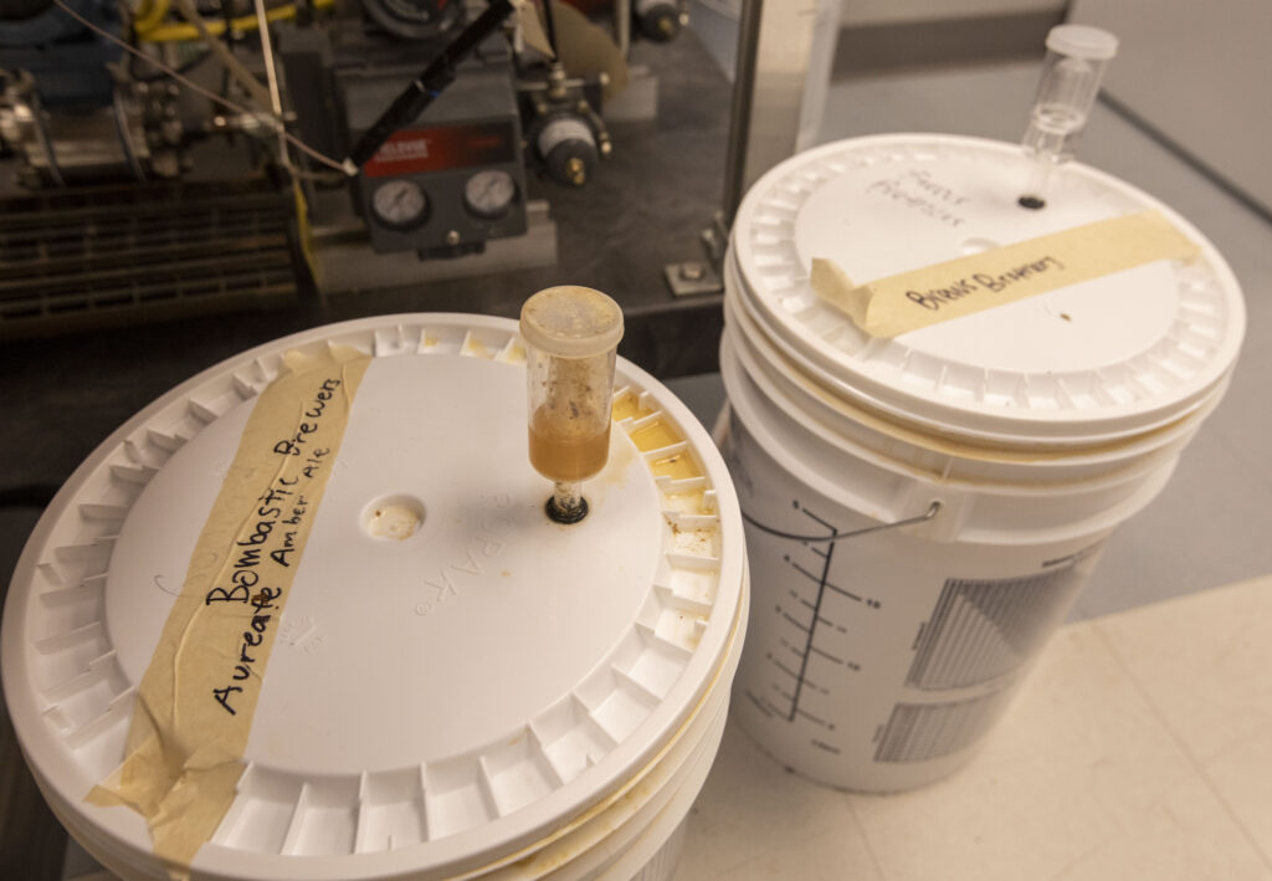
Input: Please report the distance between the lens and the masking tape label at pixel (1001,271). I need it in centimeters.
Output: I'd estimate 77.4 cm.
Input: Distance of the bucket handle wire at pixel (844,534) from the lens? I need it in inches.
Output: Somewhere near 30.4 in.
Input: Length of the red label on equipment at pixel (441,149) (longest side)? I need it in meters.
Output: Roughly 0.101 m.
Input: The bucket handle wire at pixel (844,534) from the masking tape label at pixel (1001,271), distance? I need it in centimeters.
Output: Estimated: 18.4 cm.
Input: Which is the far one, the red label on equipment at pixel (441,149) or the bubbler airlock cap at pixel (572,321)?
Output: The farther one is the red label on equipment.
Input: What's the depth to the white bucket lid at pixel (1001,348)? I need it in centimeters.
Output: Looks like 72.3 cm.
